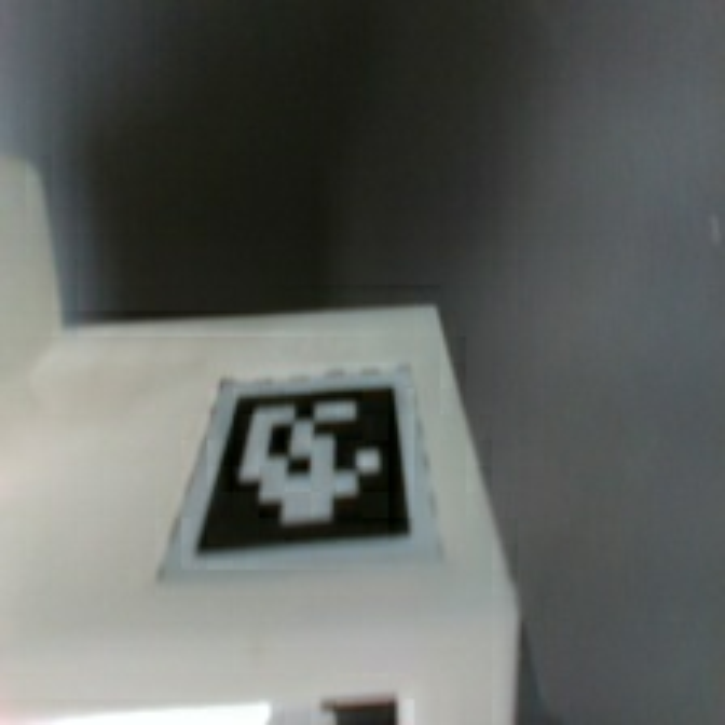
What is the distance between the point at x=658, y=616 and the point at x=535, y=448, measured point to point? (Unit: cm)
Approximately 5 cm.
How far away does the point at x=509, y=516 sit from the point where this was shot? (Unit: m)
Approximately 0.13 m.
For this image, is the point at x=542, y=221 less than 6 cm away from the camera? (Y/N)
N.
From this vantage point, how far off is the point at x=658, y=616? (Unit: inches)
Approximately 6 in.
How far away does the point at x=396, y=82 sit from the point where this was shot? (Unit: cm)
Approximately 11 cm.
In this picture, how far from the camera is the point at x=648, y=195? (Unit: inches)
Approximately 5 in.
